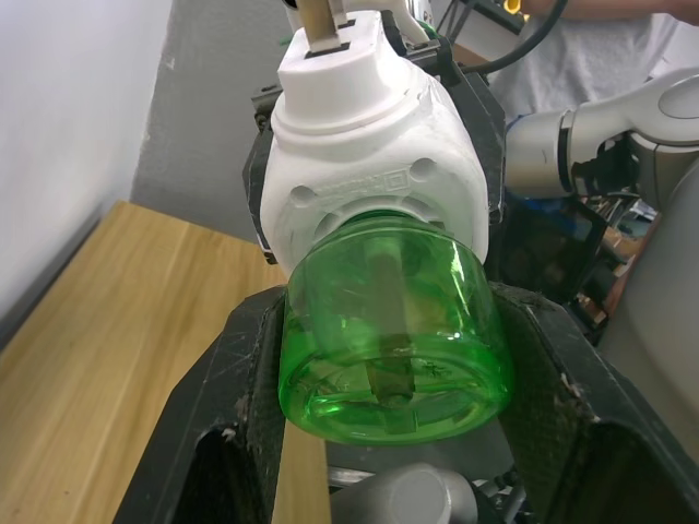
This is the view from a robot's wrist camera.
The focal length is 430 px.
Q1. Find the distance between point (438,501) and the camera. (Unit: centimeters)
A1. 39.7

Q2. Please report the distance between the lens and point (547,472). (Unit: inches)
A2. 2.6

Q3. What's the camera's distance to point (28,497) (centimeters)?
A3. 24.7

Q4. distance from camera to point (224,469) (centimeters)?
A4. 6.1

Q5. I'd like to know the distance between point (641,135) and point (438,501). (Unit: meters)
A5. 0.343

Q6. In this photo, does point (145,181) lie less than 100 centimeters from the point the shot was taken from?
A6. yes

